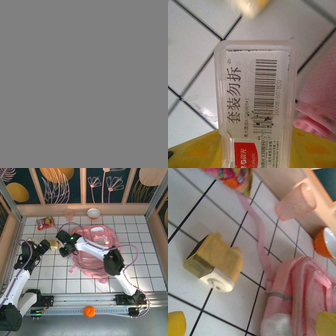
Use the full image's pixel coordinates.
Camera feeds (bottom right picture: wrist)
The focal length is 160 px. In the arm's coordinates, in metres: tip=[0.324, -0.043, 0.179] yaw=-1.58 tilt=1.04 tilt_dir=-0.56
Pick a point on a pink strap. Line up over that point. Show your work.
Pink strap: at (261, 235)
Where the gripper would land: (168, 319)
Gap right in the picture ≈ 0.183 m
Gap up in the picture ≈ 0.202 m
Picture right, in the arm's axes = (cos(yaw), sin(yaw)) = (cos(-1.58), sin(-1.58)) = (-0.009, -1.000)
Picture up, in the arm's axes = (-sin(yaw), cos(yaw)) = (1.000, -0.009)
Move = gap right × picture right + gap up × picture up = 0.183 × (-0.009, -1.000) + 0.202 × (1.000, -0.009) = (0.200, -0.185) m
Target = tip + move = (0.324, -0.043) + (0.200, -0.185) = (0.524, -0.228) m
Length of the move = √(0.200² + (-0.185)²) = 0.272 m
Lined up to begin with (within 0.02 m)? 0.272 ≥ 0.02, so no
